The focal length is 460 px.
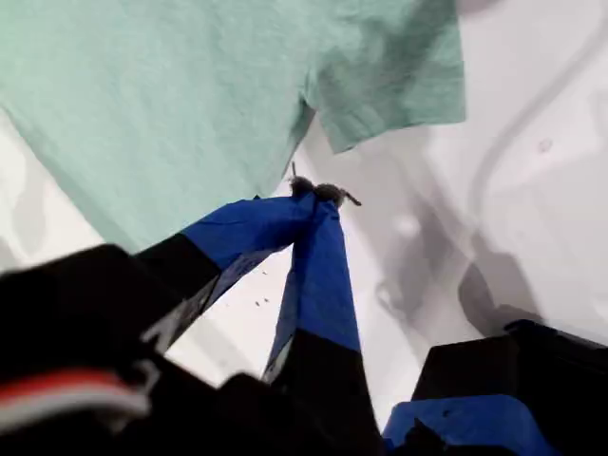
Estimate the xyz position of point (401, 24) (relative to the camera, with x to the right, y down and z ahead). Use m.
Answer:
(0.047, -0.096, 0.220)

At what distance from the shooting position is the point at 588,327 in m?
0.235

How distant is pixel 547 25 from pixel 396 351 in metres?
0.194

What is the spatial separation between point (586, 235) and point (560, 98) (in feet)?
0.215

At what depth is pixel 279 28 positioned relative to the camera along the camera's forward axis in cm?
25.1

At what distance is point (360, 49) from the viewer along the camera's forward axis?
0.231 metres

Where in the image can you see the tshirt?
(171, 96)

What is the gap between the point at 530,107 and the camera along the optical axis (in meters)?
0.213

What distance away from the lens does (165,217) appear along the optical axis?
1.125 ft

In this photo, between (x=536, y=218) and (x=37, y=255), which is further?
(x=37, y=255)

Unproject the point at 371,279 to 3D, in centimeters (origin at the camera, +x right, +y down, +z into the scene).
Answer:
(4.3, 3.1, 28.2)

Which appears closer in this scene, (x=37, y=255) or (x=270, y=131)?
(x=270, y=131)

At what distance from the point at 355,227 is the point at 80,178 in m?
0.229

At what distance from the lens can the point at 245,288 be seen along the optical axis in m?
0.331

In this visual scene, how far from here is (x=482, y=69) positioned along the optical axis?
21.7 cm

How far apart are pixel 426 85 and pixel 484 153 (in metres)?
0.044

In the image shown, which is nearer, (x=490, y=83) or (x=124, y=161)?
(x=490, y=83)

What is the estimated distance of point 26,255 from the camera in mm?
447
